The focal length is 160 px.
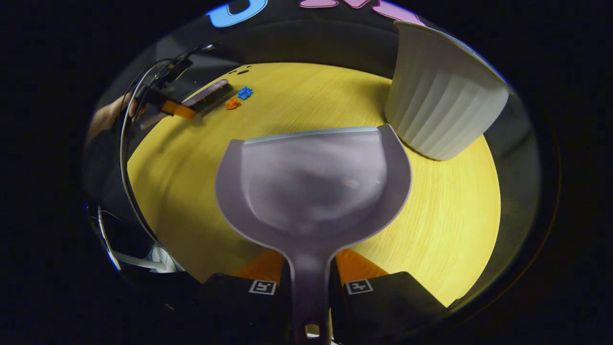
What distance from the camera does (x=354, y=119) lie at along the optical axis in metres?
0.248

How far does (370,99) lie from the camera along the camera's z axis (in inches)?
11.15

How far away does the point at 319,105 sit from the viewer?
274mm

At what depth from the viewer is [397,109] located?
20.1 cm

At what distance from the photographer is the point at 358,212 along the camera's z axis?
5.74 inches

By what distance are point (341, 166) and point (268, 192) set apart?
8.7 cm

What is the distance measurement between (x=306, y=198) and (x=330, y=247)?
0.064 meters

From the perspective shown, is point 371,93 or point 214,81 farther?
point 214,81

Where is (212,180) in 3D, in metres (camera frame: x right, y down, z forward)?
(-0.147, 0.007, 0.207)

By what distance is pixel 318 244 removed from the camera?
0.396 ft

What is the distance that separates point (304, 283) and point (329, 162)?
136mm

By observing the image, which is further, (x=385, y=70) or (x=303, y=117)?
(x=385, y=70)

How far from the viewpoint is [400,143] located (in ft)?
0.456

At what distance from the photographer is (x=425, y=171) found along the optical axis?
0.617 ft

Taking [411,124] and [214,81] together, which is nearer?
[411,124]

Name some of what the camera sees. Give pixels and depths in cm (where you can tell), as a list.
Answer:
- broom (210, 96)
- dustpan (313, 182): 16.5 cm

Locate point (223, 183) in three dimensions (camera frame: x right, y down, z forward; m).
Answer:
(-0.090, 0.009, 0.147)

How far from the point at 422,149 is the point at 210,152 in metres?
0.368
